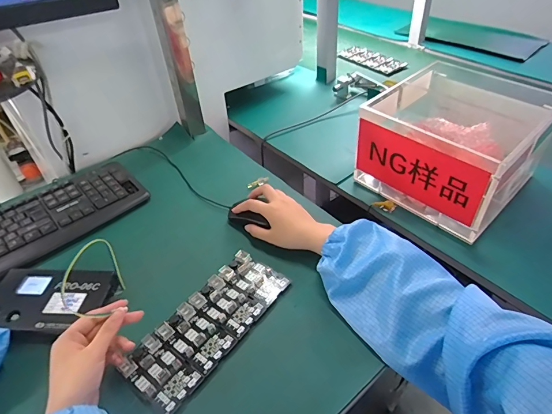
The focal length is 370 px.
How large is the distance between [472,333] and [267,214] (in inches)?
12.59

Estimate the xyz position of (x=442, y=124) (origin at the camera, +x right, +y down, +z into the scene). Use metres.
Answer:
(0.312, -0.155, 0.672)

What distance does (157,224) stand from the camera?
0.650 m

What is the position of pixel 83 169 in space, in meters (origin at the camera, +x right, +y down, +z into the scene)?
(-0.384, -0.076, 0.758)

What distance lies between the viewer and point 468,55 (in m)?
1.109

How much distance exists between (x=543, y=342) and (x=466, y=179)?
0.269m

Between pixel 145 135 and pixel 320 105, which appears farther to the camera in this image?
pixel 320 105

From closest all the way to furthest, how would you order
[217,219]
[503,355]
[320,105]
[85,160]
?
[503,355] → [217,219] → [85,160] → [320,105]

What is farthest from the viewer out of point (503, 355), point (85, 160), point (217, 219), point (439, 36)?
point (439, 36)

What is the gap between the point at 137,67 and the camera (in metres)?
0.733

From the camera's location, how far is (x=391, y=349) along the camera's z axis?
1.411 ft

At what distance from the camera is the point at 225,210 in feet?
2.136

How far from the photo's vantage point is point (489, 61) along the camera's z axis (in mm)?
1064

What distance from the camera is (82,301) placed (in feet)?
1.653

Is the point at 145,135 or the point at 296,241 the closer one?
the point at 296,241

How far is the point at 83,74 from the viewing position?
69.2cm

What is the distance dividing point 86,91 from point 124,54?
0.099 meters

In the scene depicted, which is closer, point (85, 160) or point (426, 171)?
point (426, 171)

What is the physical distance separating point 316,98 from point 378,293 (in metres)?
0.684

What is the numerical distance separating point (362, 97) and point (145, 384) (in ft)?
2.692

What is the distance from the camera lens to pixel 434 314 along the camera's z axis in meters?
0.422

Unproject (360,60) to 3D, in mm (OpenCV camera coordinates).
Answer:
(273, -472, 1168)

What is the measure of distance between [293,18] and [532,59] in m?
0.688
